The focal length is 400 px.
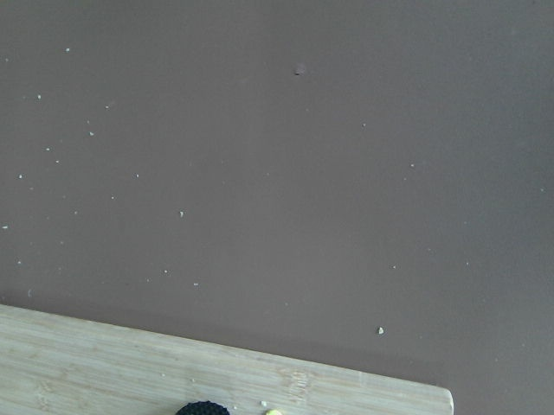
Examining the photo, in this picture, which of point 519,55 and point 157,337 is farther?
point 157,337

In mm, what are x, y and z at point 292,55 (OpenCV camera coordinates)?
(9, -87, 231)

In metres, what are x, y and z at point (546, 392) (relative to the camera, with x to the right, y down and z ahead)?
(0.145, 0.100, 0.213)

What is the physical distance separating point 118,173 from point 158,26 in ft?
0.318

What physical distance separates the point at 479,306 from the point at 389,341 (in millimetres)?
53

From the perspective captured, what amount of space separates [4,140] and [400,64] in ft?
0.889

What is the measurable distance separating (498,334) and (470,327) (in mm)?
14

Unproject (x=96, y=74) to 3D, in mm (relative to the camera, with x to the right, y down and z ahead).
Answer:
(-119, -86, 262)

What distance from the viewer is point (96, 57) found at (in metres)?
0.261

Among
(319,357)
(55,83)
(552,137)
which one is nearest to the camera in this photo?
(552,137)

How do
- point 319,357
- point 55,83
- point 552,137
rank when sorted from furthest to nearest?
point 55,83 > point 319,357 > point 552,137

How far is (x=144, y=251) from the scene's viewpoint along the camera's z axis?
0.262 m

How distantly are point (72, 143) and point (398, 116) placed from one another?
0.694 feet

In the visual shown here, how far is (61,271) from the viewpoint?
27.9 centimetres

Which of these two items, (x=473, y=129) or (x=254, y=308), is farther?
(x=254, y=308)

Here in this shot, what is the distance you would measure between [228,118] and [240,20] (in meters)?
0.058

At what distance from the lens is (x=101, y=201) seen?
0.267 metres

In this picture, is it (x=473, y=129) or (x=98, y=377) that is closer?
(x=473, y=129)

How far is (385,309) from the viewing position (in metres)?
0.228

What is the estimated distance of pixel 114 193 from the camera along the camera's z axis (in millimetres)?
265

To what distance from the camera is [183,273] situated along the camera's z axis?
10.09 inches

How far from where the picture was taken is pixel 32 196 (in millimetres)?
281

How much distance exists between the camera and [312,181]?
23.3 cm
